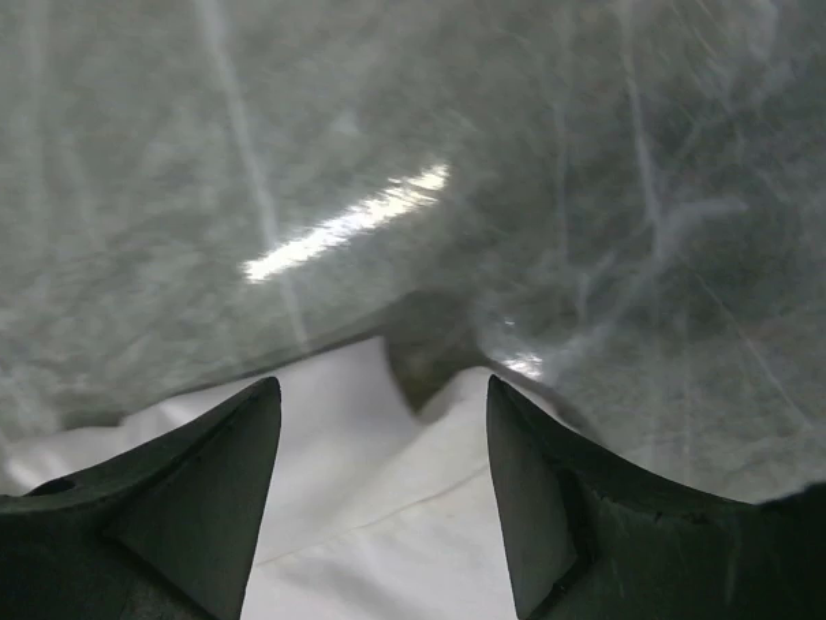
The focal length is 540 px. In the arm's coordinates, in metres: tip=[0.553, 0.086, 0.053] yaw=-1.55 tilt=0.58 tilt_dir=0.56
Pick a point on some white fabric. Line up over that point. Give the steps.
White fabric: at (381, 552)
Going straight down, the gripper lands at: (419, 342)
Gap right in the image ≈ -0.016 m
Gap up in the image ≈ -0.099 m
Image right, in the arm's axes = (cos(yaw), sin(yaw)) = (cos(-1.55), sin(-1.55)) = (0.021, -1.000)
Image up, in the arm's axes = (-sin(yaw), cos(yaw)) = (1.000, 0.021)
Move = gap right · image right + gap up · image up = -0.016 · (0.021, -1.000) + (-0.099) · (1.000, 0.021) = (-0.099, 0.014) m
Goal = tip + move = (0.553, 0.086) + (-0.099, 0.014) = (0.454, 0.100) m
Length of the move = √((-0.099)² + 0.014²) = 0.100 m
Lined up before the move (within 0.02 m)? 0.100 ≥ 0.02, so no
